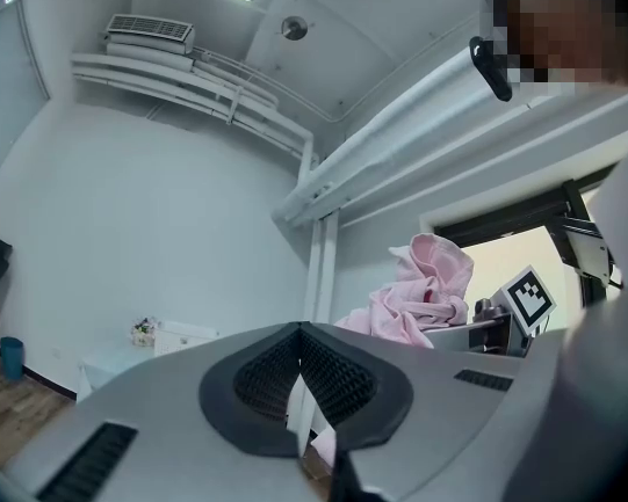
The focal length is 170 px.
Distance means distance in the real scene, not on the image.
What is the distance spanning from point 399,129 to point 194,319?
1.57 meters

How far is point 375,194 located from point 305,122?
0.86m

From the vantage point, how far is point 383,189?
3.613 ft

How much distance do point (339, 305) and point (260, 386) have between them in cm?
112.3

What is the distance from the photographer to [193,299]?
36.97 inches

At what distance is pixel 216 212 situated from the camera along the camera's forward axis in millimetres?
1072

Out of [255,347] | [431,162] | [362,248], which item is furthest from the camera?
[362,248]

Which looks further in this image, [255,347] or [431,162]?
[431,162]

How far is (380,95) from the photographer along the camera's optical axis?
104.9 cm

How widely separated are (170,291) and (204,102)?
133.5cm

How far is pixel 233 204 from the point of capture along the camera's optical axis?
3.740ft

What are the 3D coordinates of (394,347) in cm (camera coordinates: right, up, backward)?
(4.0, -4.8, -7.9)

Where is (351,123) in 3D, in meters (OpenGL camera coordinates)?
(0.340, 1.097, -1.283)

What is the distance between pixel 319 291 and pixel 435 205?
833 millimetres

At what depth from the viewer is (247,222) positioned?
1.18 metres

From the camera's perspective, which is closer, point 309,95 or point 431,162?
point 431,162

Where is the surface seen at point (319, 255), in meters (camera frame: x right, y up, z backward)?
(0.039, -0.031, -1.154)

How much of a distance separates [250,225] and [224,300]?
548 mm

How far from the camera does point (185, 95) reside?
2.551ft

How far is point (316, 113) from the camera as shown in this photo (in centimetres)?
116.3

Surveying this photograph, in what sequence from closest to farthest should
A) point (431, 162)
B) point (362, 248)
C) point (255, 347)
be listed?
point (255, 347) < point (431, 162) < point (362, 248)

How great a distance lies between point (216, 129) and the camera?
109.4cm

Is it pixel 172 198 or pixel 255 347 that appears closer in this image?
pixel 255 347
